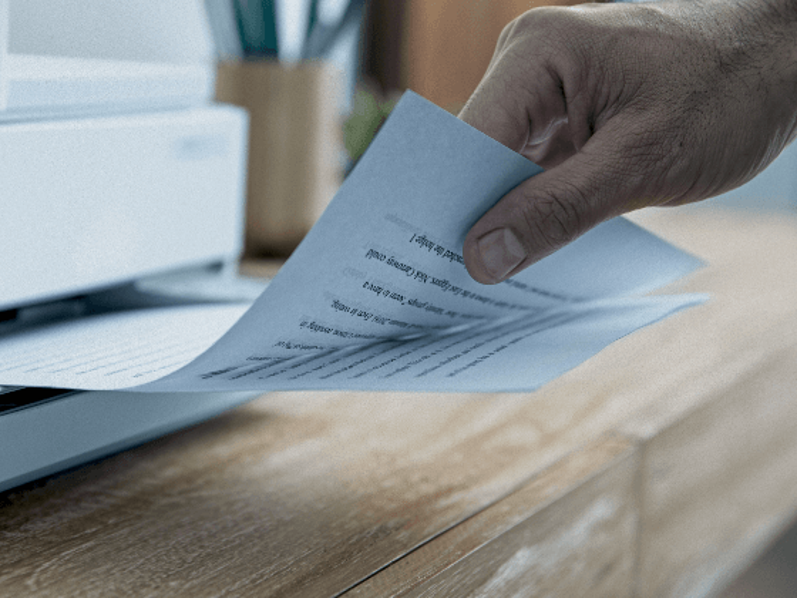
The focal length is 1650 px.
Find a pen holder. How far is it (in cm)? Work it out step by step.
Position in the image: (286, 147)
Opposite edges: (285, 64), (288, 254)
Span in pixels = sqrt((288 - 285)^2 + (254 - 64)^2) = 190 px
Physical span ≈ 10.8 cm
Depth = focal length * physical span / span in pixels = 1650 * 10.8 / 190 = 93.8 cm
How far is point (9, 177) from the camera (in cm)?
53.4
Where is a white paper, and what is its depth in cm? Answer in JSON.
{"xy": [369, 294], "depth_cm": 47.5}
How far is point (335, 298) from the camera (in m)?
0.467
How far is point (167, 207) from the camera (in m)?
0.620
